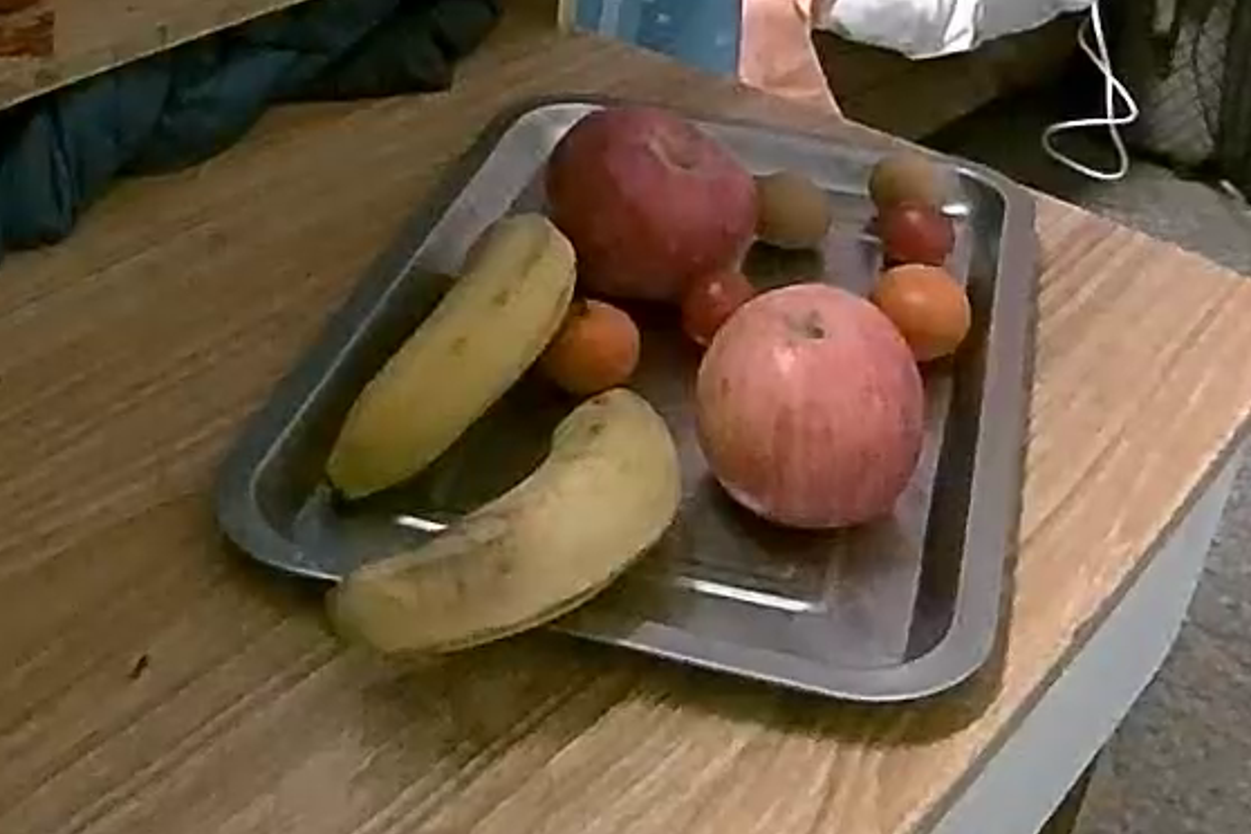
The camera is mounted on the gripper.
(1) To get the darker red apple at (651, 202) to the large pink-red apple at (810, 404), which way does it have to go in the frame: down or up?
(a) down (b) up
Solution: (a) down
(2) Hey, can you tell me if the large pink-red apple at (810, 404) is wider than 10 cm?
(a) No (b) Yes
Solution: (a) No
